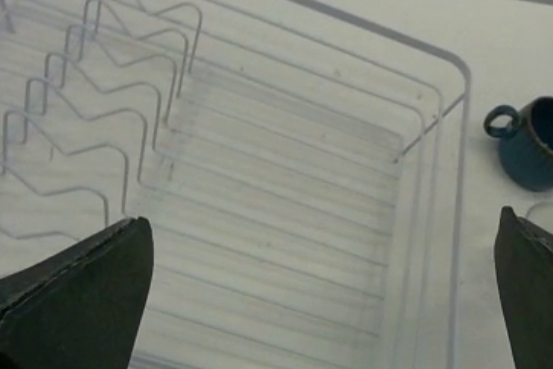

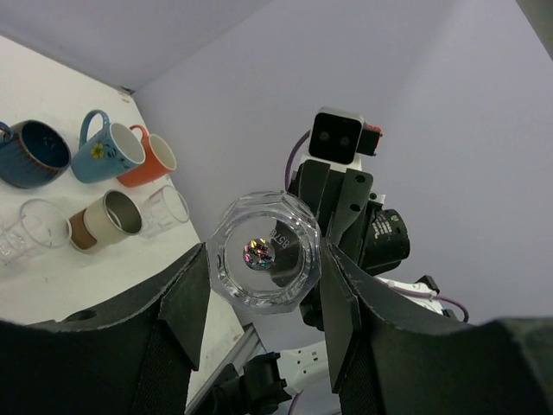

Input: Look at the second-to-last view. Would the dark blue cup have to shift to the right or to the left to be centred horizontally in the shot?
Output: Left
